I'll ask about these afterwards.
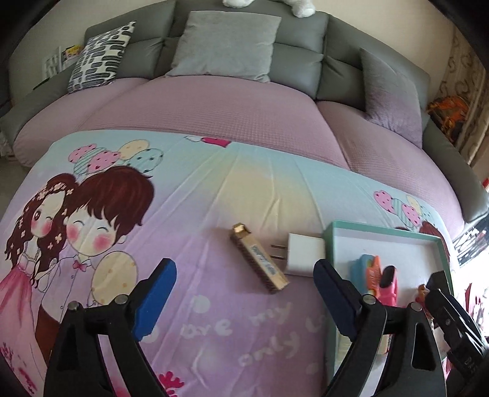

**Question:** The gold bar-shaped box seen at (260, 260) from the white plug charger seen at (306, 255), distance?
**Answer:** 1.9 inches

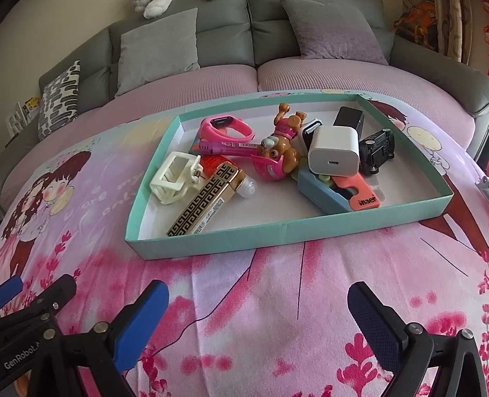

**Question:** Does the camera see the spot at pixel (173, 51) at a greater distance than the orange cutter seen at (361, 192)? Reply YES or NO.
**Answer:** YES

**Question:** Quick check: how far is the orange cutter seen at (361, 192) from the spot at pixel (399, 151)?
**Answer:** 4.7 inches

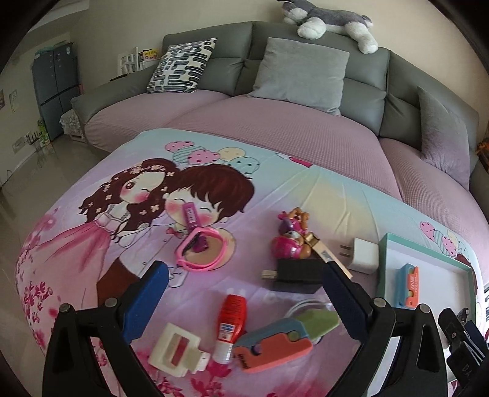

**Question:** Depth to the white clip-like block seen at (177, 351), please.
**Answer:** 5.2 inches

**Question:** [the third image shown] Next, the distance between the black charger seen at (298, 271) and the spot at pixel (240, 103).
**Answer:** 27.1 inches

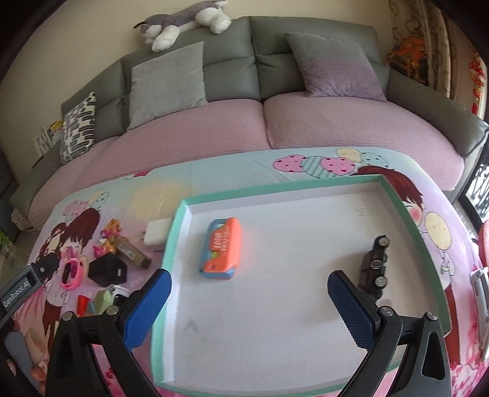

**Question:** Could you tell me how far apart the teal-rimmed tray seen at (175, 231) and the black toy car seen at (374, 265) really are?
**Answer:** 8.8 inches

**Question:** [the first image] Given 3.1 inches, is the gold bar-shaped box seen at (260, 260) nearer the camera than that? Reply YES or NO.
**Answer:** NO

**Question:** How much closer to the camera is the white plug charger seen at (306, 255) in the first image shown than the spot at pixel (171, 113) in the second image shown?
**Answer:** 8.9 inches

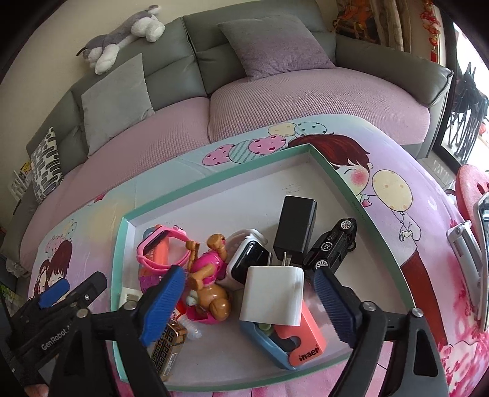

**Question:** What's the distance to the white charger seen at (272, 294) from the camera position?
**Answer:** 4.7 inches

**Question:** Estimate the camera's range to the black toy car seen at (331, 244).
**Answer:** 5.6 inches

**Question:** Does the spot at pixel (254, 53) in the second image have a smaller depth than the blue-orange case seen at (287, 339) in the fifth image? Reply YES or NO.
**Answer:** NO

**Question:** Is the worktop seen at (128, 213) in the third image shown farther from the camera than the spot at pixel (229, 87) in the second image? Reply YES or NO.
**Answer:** NO

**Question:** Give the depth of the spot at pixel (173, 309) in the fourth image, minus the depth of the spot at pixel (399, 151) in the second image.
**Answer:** -1.3 inches

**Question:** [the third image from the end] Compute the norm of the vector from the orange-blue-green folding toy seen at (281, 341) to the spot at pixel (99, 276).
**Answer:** 9.3 inches

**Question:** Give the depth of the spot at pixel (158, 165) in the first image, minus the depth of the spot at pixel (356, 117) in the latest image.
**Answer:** -2.4 inches

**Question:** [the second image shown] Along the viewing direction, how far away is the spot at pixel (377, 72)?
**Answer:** 20.8 inches

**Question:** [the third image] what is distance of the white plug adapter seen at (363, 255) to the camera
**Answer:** 8.0 inches

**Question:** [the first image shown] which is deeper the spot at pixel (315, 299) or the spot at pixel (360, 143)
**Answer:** The spot at pixel (360, 143)

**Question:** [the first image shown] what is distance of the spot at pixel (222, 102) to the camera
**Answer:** 16.6 inches

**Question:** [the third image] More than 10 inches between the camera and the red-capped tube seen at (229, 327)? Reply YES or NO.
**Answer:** NO

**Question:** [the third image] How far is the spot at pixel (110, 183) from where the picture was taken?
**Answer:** 11.9 inches

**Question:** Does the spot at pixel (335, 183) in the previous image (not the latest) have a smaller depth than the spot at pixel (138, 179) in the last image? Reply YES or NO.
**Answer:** YES

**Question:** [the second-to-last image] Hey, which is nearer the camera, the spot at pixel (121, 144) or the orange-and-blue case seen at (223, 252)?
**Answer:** The orange-and-blue case seen at (223, 252)

